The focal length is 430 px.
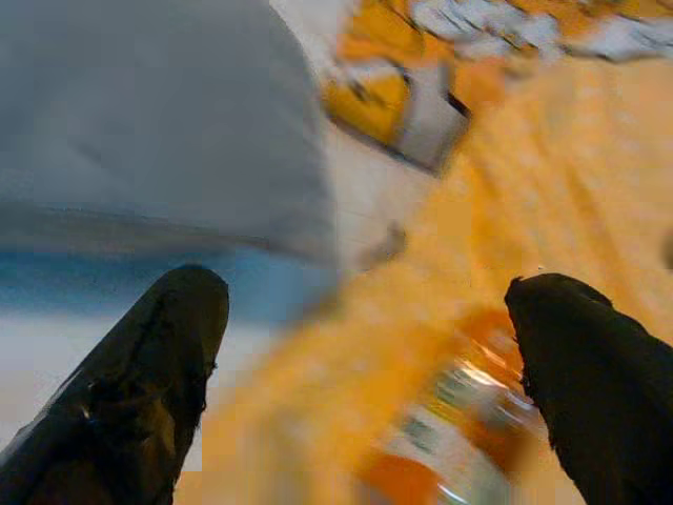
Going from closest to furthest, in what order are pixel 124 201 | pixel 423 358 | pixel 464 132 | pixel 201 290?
pixel 201 290 < pixel 124 201 < pixel 423 358 < pixel 464 132

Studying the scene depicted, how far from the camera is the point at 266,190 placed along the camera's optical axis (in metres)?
0.195

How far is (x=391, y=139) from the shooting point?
0.379 m

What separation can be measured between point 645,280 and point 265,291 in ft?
0.755

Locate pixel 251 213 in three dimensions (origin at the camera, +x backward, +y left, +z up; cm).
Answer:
(-19.2, 3.6, 1.6)

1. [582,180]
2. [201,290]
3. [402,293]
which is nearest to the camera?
[201,290]

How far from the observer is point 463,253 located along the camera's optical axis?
263 mm

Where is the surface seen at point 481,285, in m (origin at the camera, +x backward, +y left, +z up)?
(-0.247, -0.084, -0.020)

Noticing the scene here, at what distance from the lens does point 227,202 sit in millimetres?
189

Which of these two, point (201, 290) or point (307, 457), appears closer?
point (201, 290)

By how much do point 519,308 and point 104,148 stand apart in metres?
0.166

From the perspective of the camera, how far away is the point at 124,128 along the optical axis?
7.03 inches

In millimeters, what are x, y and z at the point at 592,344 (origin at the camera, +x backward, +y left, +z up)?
(-73, -44, -16)

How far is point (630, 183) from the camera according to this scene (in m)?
0.290

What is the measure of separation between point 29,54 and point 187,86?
5.9cm

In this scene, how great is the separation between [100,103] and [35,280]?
0.146 metres

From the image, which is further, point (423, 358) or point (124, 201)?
point (423, 358)

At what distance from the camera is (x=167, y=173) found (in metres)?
0.183

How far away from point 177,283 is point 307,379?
0.473 ft

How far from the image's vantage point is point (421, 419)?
0.576ft

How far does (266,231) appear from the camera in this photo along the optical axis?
194mm

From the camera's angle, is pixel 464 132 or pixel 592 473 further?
pixel 464 132

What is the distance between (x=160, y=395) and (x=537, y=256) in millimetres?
250
